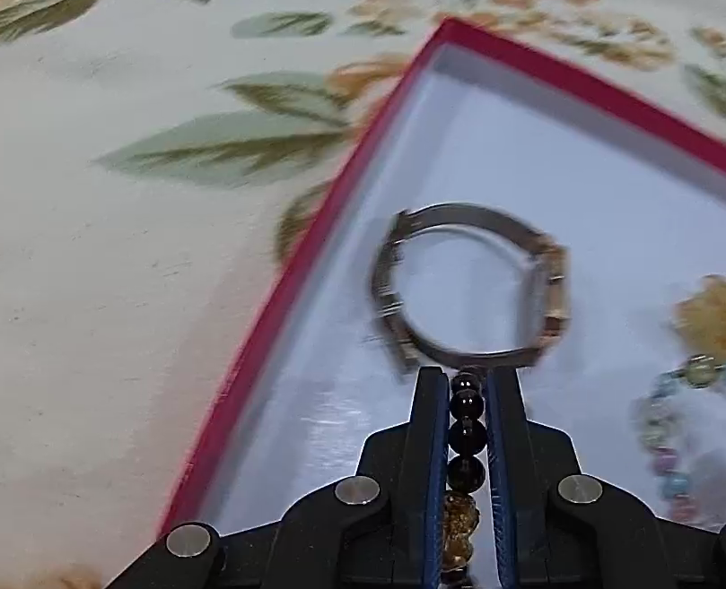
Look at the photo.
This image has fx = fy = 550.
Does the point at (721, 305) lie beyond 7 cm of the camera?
yep
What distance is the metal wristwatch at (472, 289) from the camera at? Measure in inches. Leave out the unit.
7.1
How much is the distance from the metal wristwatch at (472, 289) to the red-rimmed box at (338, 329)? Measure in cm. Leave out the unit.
4.7
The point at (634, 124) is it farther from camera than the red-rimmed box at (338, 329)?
yep
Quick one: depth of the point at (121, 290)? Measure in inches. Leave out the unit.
6.5
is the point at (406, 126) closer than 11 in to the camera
yep
